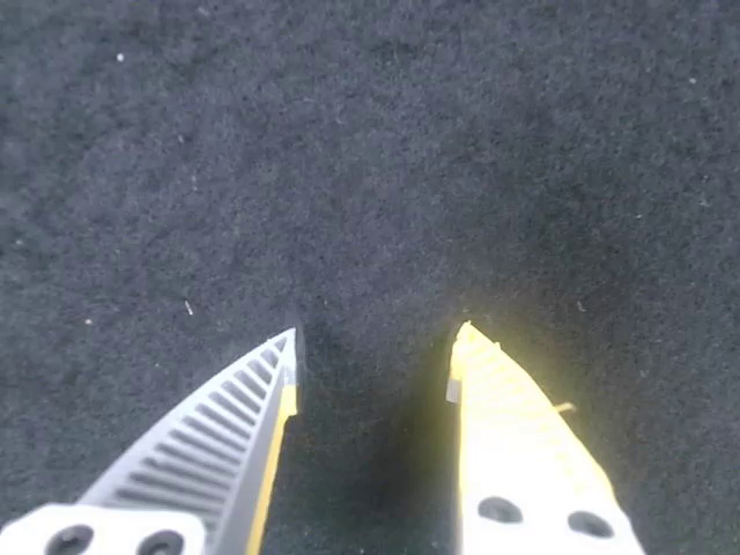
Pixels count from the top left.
Tell me if the point at <222, 66> is nearer to the camera than 20 centimeters. Answer: yes
What is the depth value of the point at <519, 334> in centimeters? Just the number. Answer: 12.9
Find the depth of the point at <319, 326>. (Unit: centimeters) Just the number. Answer: 12.1
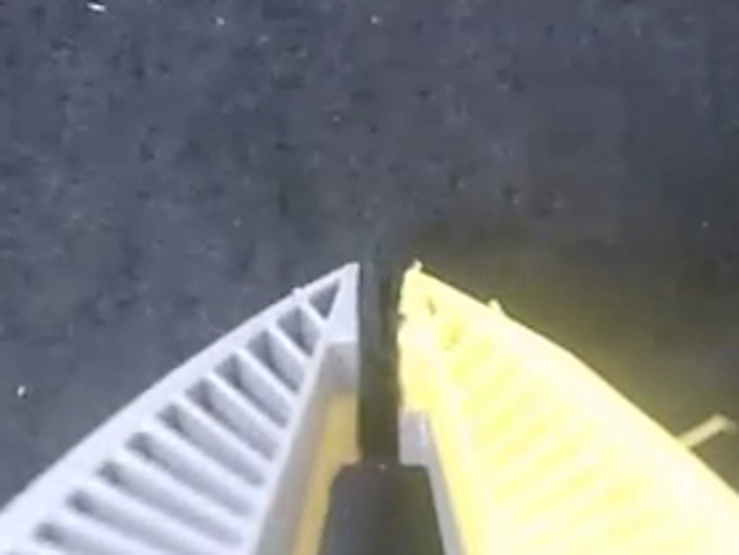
Tell me if the point at <585, 52> is nearer to the camera than 8.3 centimeters. Answer: no
What is the depth value of the point at <601, 521> in centimeters? Just the number. Answer: 9.1
Find the depth of the point at <388, 364>. (Unit: centimeters) Just the number. Answer: 13.9
